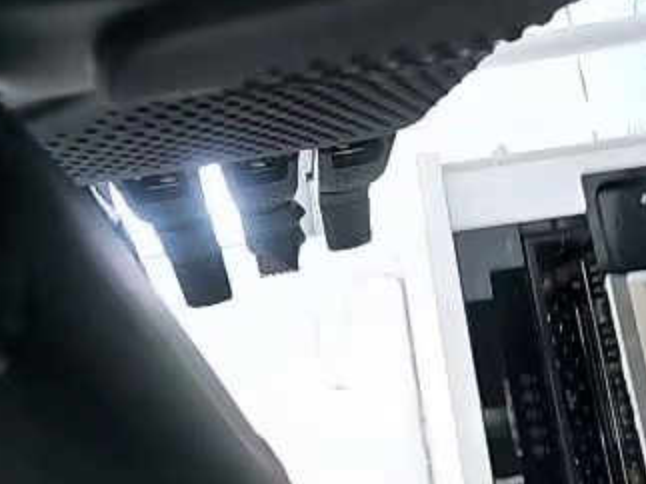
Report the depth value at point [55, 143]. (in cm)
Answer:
7.2 centimetres
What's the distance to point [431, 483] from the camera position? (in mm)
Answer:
895 millimetres
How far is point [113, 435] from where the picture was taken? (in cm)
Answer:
5.5 centimetres
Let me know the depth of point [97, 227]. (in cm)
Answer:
5.9 centimetres
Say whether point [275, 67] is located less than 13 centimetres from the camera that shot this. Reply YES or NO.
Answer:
YES
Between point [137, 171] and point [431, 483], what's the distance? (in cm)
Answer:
91.5 centimetres
